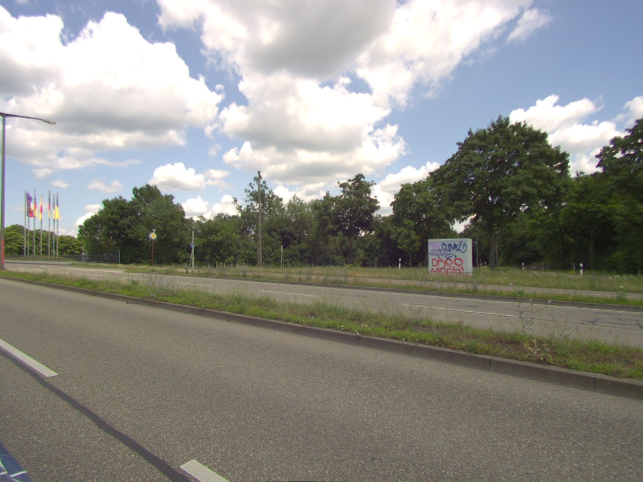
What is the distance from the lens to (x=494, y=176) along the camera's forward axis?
3623 centimetres

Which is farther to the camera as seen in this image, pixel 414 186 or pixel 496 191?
pixel 414 186

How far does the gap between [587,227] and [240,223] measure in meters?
41.8

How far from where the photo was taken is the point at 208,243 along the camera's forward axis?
44.3 m

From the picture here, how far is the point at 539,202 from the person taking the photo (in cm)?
3173

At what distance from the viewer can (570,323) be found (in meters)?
8.37

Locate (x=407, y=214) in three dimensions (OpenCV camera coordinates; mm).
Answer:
(13814, -4122, 65282)

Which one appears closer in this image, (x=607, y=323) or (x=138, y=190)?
(x=607, y=323)

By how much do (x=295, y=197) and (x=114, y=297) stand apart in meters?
38.8

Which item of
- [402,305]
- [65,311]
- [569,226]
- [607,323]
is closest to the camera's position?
[607,323]

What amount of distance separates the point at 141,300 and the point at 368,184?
3507cm

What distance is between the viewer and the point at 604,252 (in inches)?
1920

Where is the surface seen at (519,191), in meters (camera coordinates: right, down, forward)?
(15.27, -3.72, 31.78)

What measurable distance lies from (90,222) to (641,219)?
62.9 metres

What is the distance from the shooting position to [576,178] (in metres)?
47.0

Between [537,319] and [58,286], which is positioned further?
[58,286]

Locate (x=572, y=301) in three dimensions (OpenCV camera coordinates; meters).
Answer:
(7.42, 1.74, 12.26)

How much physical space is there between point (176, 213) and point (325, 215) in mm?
18456

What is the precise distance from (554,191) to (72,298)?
3544cm

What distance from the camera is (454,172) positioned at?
131 ft

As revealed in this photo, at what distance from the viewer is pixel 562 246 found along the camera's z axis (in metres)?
59.3

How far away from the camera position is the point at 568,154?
3391cm

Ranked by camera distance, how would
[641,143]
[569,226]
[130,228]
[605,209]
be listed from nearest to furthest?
[641,143] < [605,209] < [130,228] < [569,226]
